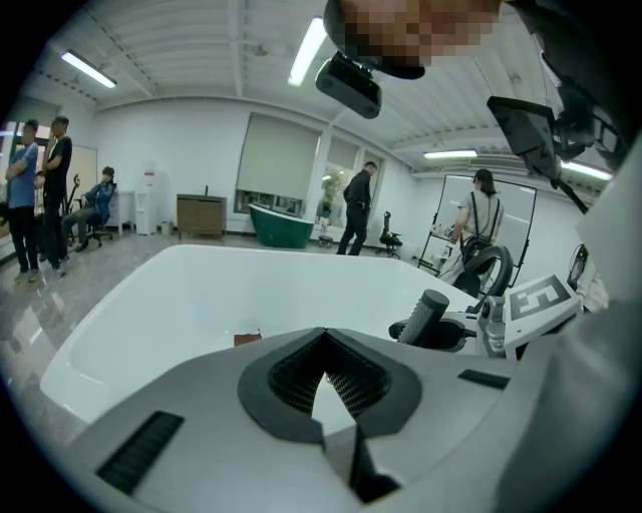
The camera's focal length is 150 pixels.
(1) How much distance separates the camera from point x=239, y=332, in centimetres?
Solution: 65.1
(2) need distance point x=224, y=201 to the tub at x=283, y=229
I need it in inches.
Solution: 43.1
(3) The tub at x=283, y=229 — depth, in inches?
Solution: 97.2
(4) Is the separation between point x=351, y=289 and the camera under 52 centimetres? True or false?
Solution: False
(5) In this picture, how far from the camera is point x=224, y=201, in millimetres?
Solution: 2133
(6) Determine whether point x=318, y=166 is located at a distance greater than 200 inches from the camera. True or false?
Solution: False
